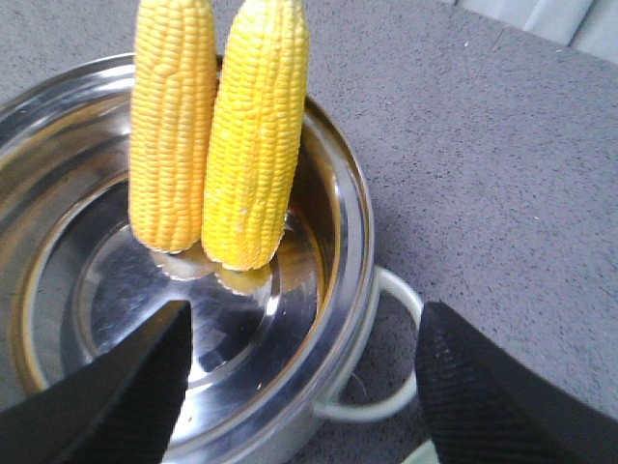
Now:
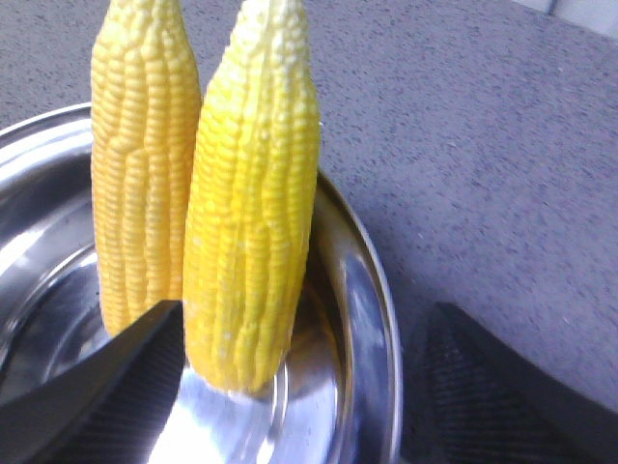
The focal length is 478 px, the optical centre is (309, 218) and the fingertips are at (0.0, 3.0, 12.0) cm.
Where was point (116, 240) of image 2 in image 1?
[154, 148]
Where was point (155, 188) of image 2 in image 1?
[187, 104]
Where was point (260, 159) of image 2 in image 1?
[274, 64]
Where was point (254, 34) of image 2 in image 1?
out of view
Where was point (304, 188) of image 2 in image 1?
[300, 91]
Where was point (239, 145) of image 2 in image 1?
[261, 54]
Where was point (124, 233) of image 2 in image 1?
[161, 141]
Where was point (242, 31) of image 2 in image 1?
out of view
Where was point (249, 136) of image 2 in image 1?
[268, 47]
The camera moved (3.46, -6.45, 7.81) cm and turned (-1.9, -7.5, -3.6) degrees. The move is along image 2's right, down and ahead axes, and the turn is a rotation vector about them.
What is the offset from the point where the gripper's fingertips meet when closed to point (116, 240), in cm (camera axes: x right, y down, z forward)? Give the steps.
Match in image 1: (154, 148)
Lens distortion: small
Corrected for the turn = (154, 148) rotated by (1.9, 7.5, 3.6) degrees = (225, 127)
Parallax in y = 127 - 240 = -113 px
Pixels from centre = 127 - 218 = -91 px
Depth = (focal length * move down - pixels from centre * move ahead) / parallax = (478 * (-6.45) - (-91) * 7.81) / (-113) = (-3083.1 - (-710.71)) / (-113) = -2372.39 / (-113) = 21.0 cm
Right of the camera = (x - centre x) * depth / focal length = (116 - 309) * 21.0 / 478 = -8.5 cm
Down from the camera = (y - centre y) * depth / focal length = (240 - 218) * 21.0 / 478 = 1.0 cm
Offset = (right, down, depth) - fingertips = (-8.5, 1.0, 21.0) - (0.0, 3.0, 12.0) = (-8.5, -2.0, 9.0) cm
Would the fingertips close on that exact spot? no
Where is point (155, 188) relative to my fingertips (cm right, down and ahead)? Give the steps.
Match in image 1: (187, 104)
Lens distortion: small
Corrected for the turn = (187, 104) rotated by (1.9, 7.5, 3.6) degrees = (259, 85)
Parallax in x = 259 - 155 = 104 px
Pixels from centre = 259 - 309 = -50 px
Depth = (focal length * move right - pixels from centre * move ahead) / parallax = (478 * 3.46 - (-50) * 7.81) / 104 = (1653.88 - (-390.5)) / 104 = 2044.38 / 104 = 19.7 cm
Right of the camera = (x - centre x) * depth / focal length = (155 - 309) * 19.7 / 478 = -6.3 cm
Down from the camera = (y - centre y) * depth / focal length = (188 - 218) * 19.7 / 478 = -1.2 cm
Offset = (right, down, depth) - fingertips = (-6.3, -1.2, 19.7) - (0.0, 3.0, 12.0) = (-6.3, -4.2, 7.7) cm
Would the fingertips close on that exact spot? no
